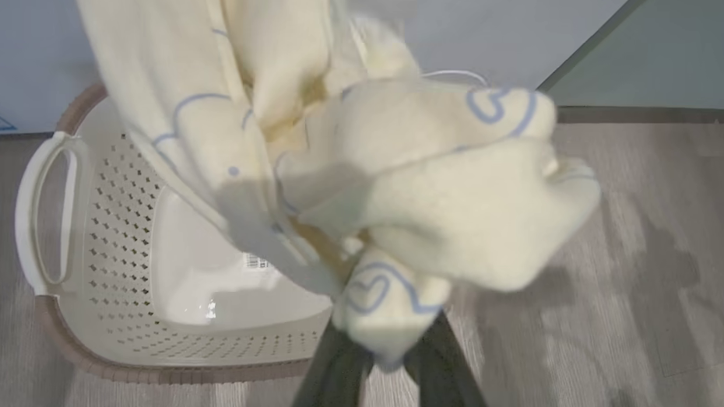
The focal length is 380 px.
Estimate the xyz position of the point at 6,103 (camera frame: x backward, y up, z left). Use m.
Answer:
(-0.307, 0.079, 0.279)

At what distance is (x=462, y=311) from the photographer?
469 millimetres

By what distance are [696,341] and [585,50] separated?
0.501m

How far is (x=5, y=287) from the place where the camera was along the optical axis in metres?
0.389

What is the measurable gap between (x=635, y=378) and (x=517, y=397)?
0.191m

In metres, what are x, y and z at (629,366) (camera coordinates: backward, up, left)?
(-0.485, -0.224, -0.367)

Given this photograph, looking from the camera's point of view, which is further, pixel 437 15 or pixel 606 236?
pixel 606 236

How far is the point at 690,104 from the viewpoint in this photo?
18.48 inches

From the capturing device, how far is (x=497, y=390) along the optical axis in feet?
1.445

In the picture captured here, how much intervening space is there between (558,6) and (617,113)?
0.282 meters

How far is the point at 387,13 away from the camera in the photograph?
26.4cm

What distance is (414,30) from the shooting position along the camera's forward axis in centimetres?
28.1

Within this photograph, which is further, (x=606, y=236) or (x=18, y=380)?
(x=606, y=236)

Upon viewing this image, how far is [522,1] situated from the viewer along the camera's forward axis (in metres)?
0.262

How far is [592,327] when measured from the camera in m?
0.492

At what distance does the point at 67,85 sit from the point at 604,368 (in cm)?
65.3

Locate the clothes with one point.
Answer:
(439,200)

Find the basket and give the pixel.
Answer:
(151,372)

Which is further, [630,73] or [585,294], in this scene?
[585,294]
